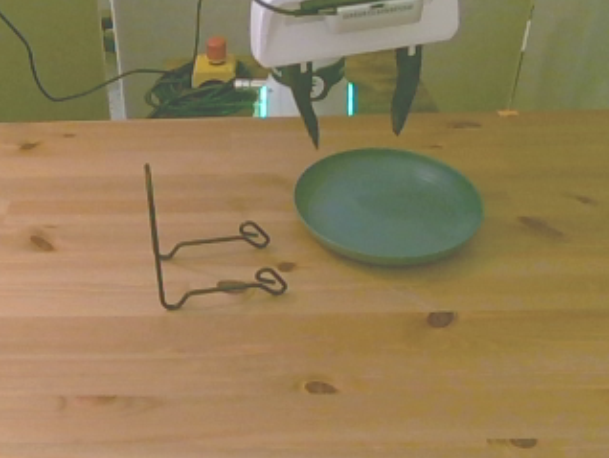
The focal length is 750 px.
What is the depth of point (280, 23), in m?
0.696
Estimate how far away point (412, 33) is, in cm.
71.6
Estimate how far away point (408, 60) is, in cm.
73.7
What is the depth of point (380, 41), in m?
0.716
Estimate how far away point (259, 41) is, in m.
0.699
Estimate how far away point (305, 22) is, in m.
0.699
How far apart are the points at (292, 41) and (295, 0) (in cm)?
4.0
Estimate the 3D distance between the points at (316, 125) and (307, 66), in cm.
6.5
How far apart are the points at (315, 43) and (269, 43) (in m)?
0.044
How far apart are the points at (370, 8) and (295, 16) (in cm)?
7.1
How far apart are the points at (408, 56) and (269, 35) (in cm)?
14.5
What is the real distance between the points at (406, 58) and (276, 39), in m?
0.135
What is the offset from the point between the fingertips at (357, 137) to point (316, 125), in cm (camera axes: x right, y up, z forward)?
-4.6, 1.0, -2.4
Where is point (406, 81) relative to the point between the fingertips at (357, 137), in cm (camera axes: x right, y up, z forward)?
4.2, 5.3, -3.5
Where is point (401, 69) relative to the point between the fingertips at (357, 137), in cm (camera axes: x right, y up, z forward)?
3.4, 6.4, -4.2
